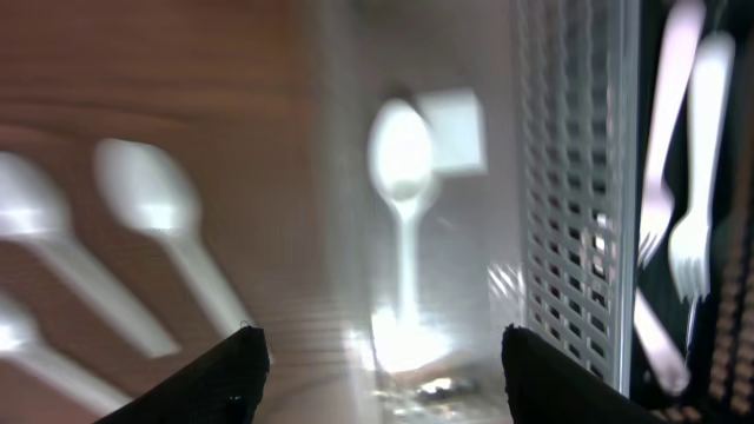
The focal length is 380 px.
**Question:** what in-plane offset gets the end effector aligned with the white fork at (681, 57) in the wrist cam view
Measure in centimeters. Answer in JSON. Positive means right and up.
**Answer:** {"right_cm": 18.2, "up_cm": 5.6}

**Question:** how far is the hand from the white spoon at (145, 186) at the finger tips
Measure in centimeters. Answer in JSON.
**Answer:** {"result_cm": 20.9}

